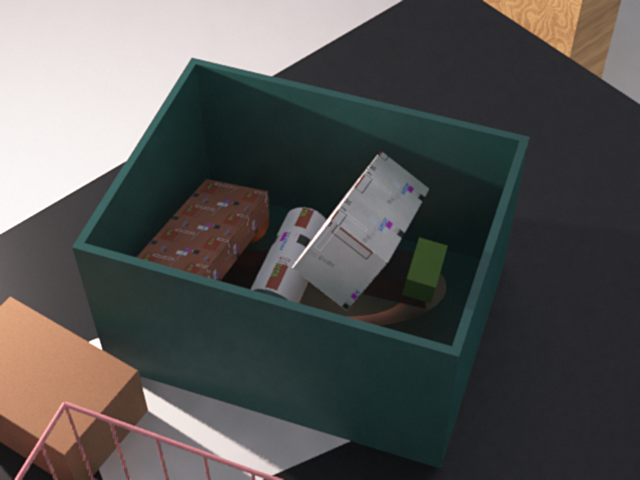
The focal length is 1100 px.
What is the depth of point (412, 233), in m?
1.373
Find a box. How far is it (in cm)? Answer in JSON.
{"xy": [362, 231], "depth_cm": 108.4}
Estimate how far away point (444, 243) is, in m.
1.367
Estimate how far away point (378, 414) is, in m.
1.148
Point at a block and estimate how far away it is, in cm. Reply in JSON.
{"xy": [425, 270], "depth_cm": 115.8}
